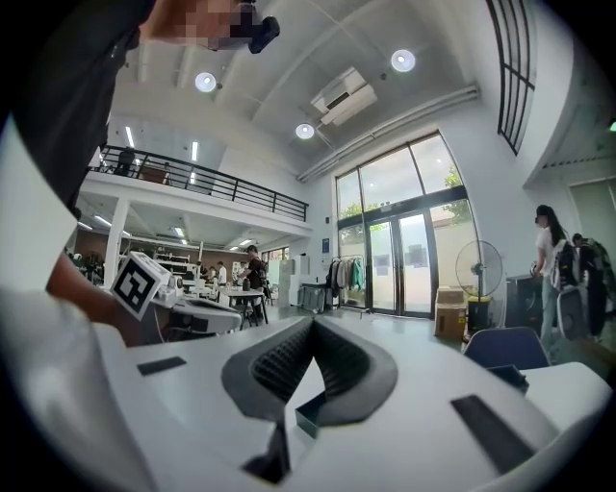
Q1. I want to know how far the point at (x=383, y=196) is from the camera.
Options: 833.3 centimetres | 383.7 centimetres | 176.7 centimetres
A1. 383.7 centimetres

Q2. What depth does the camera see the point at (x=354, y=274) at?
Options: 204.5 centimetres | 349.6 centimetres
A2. 349.6 centimetres

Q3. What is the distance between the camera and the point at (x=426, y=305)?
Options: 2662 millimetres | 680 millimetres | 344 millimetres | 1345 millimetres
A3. 2662 millimetres

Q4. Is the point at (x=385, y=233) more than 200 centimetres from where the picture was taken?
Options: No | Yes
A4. Yes

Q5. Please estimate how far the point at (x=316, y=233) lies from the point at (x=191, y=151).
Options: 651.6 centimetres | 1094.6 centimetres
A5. 651.6 centimetres

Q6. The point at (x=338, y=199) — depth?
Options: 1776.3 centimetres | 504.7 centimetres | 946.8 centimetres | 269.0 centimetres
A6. 504.7 centimetres

